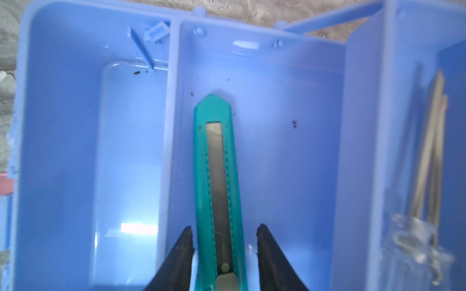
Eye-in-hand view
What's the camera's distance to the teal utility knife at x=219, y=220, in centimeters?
Approx. 9.5 cm.
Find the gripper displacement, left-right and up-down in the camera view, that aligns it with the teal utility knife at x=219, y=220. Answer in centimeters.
0.0 cm to the left / 0.7 cm up.
